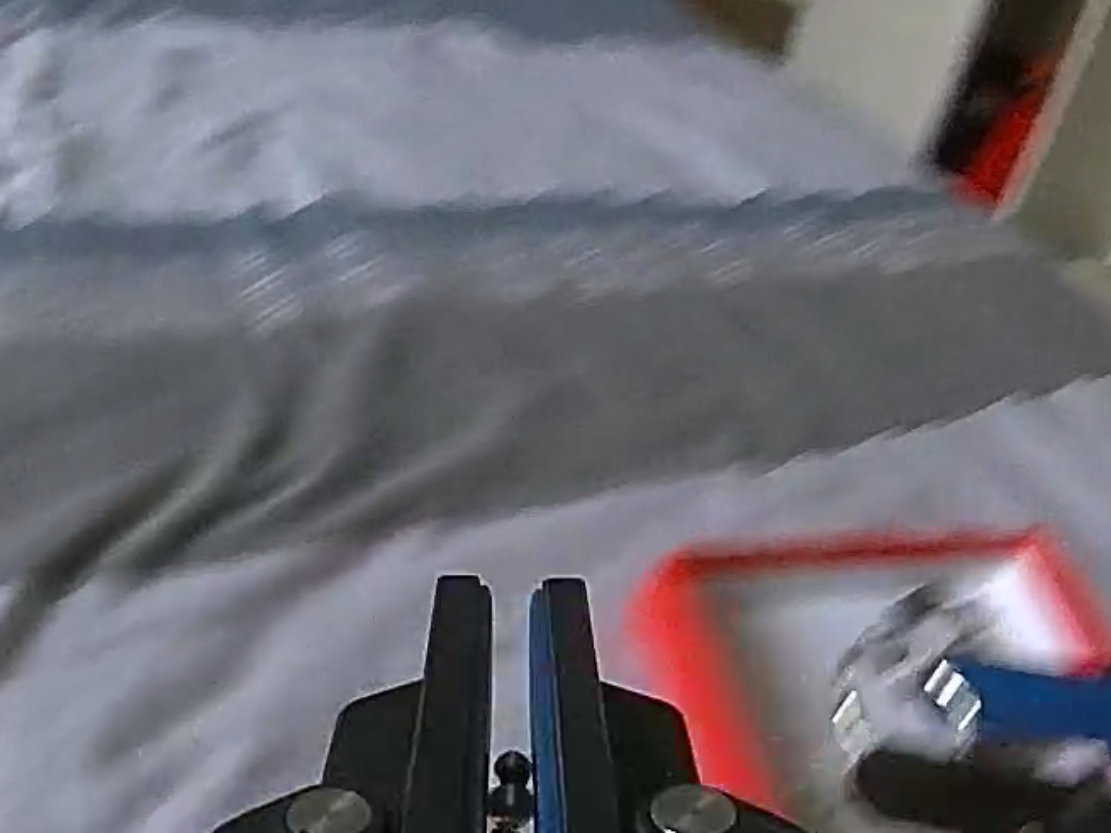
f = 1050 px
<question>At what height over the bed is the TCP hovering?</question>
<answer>199 millimeters</answer>
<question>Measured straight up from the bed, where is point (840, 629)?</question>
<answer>0 millimeters</answer>
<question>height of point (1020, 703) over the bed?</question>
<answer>147 millimeters</answer>
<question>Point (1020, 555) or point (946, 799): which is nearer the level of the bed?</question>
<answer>point (1020, 555)</answer>
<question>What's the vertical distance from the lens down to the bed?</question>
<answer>298 millimeters</answer>
